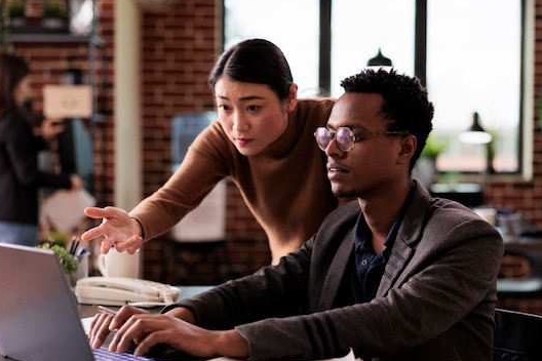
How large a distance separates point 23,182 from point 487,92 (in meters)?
3.80

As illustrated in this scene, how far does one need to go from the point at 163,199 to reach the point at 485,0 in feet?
16.5

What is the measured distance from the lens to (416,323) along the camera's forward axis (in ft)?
4.89

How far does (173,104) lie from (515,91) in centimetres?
260

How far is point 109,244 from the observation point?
1.97 meters

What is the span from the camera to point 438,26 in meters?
6.76

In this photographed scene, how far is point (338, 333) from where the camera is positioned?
143cm

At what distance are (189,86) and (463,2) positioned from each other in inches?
85.9

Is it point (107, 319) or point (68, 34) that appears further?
point (68, 34)

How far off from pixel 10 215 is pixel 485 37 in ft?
13.0

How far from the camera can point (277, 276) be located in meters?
1.98

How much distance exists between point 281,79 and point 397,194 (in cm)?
57

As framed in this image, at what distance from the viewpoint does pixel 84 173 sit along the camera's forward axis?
5156 millimetres

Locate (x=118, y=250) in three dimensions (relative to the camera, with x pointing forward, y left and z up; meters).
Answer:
(1.96, 0.34, -0.16)

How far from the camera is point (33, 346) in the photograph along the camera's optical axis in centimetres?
147

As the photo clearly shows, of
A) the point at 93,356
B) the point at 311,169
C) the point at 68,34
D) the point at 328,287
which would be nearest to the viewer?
the point at 93,356

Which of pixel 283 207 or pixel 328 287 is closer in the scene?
pixel 328 287

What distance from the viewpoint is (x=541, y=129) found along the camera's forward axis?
6601 millimetres

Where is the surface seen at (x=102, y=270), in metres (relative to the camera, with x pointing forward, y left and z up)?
(2.48, 0.47, -0.25)

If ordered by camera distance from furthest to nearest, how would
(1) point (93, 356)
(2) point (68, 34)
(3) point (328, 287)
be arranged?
(2) point (68, 34), (3) point (328, 287), (1) point (93, 356)

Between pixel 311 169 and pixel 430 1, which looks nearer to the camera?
pixel 311 169

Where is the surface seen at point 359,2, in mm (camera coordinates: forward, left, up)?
(6802, -681, 1365)

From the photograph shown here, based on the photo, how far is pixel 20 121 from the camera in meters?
4.35
